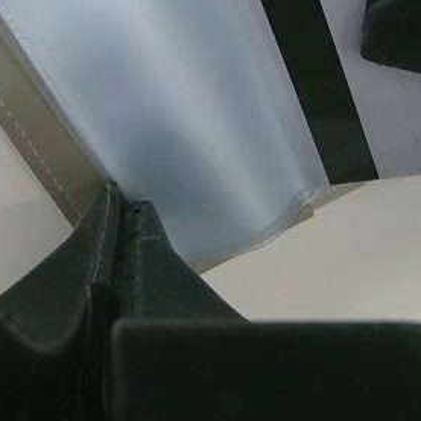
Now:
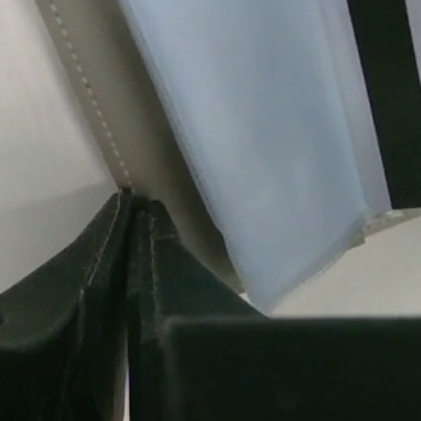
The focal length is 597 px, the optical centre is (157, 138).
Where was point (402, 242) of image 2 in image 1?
[341, 219]
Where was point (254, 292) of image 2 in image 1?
hidden
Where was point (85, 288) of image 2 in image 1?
on the gripper
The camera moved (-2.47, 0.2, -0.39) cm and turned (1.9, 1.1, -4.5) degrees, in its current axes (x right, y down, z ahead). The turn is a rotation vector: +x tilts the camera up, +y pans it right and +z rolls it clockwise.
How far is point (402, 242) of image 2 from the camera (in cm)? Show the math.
Same point in image 1: (341, 219)
Lens distortion: small
Corrected for the turn = (341, 219) rotated by (-1.9, -1.1, 4.5) degrees = (322, 252)
Shift in x = 322 - 402 = -80 px
Pixels from centre = 322 - 157 = 165 px
Depth = (focal length * move right - pixels from centre * move ahead) / shift = (597 * (-2.47) - 165 * (-0.39)) / (-80) = (-1474.59 - (-64.35)) / (-80) = -1410.24 / (-80) = 17.6 cm
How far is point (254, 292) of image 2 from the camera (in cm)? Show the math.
Same point in image 1: hidden, so can't triangulate
Depth by eye ≈ 16.4 cm
